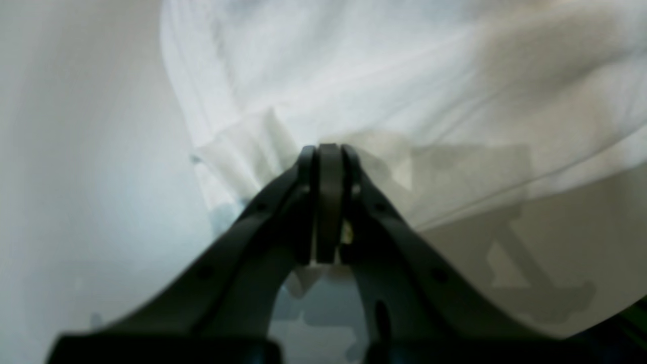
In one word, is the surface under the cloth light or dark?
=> Light
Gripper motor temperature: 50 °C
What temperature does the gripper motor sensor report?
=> 50 °C
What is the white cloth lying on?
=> The white cloth is lying on a pale grey surface.
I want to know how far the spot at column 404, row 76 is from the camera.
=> About 0.122 meters from the camera.
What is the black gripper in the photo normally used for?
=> Grasping and holding objects
